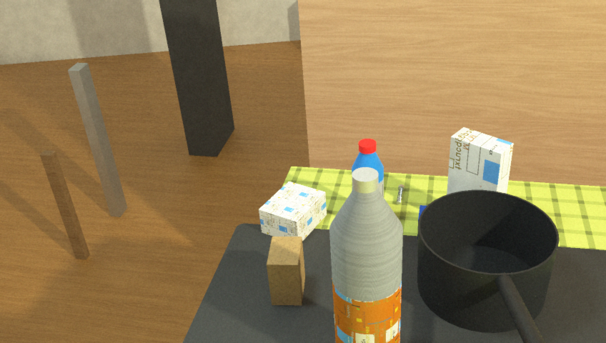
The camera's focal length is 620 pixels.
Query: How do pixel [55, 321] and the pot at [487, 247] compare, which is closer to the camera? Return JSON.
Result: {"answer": "pot at [487, 247]"}
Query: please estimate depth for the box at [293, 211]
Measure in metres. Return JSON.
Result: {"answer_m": 1.087}
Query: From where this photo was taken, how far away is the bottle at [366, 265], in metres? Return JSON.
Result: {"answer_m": 0.721}
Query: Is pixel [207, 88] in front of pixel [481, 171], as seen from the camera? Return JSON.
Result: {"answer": false}
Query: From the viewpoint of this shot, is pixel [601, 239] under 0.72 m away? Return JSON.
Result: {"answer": false}
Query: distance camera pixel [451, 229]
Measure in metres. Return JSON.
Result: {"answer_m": 1.031}
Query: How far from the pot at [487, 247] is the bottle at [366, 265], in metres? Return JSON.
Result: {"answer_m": 0.403}
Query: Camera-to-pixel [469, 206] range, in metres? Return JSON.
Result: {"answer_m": 1.012}
